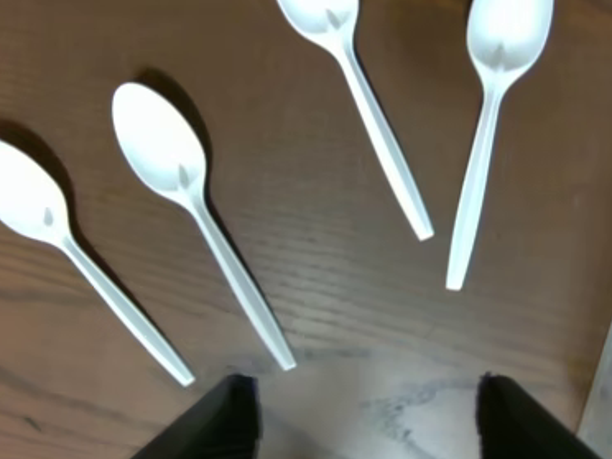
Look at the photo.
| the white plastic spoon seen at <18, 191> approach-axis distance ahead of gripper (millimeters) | 180 |
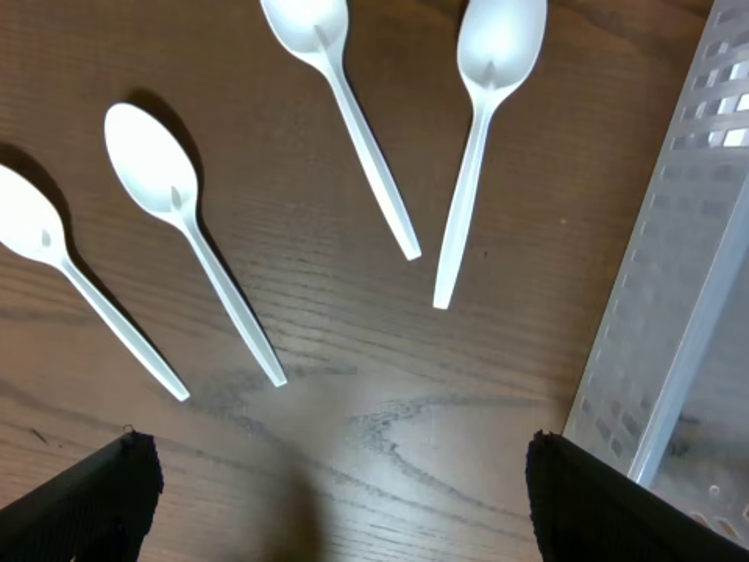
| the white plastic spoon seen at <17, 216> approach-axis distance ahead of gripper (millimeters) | 184 |
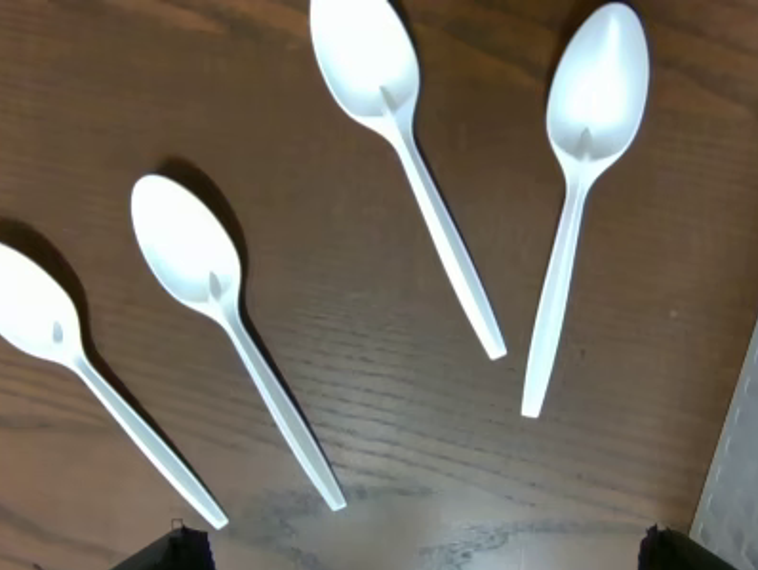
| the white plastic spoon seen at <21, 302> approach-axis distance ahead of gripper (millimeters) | 181 |
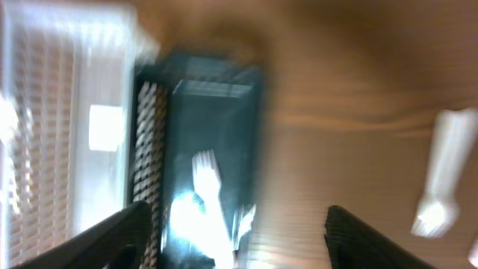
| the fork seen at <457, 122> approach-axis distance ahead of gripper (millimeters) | 194 |
